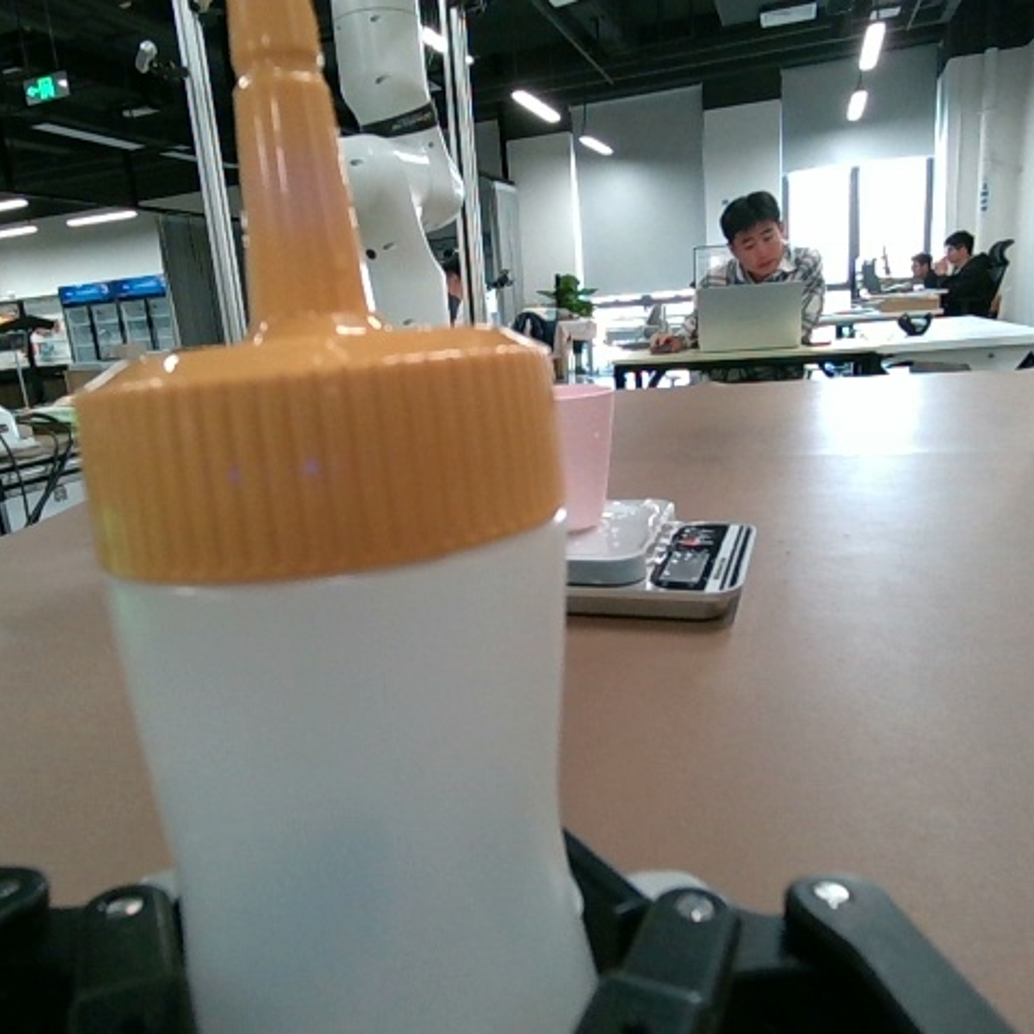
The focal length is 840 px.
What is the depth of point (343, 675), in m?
0.072
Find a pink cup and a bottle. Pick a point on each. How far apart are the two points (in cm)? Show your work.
Pink cup: at (580, 403), depth ~ 47.6 cm
Bottle: at (328, 518), depth ~ 6.9 cm
Gap across the image ~ 8.9 cm
Depth gap = 47.6 - 6.9 = 40.7 cm
Distance = sqrt(gap across the image**2 + depth gap**2) = sqrt(8.9**2 + 40.7**2) = 41.7 cm
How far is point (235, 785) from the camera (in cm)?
7.6
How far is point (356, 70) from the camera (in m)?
1.034
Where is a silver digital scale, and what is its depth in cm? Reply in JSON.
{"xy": [643, 565], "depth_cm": 46.6}
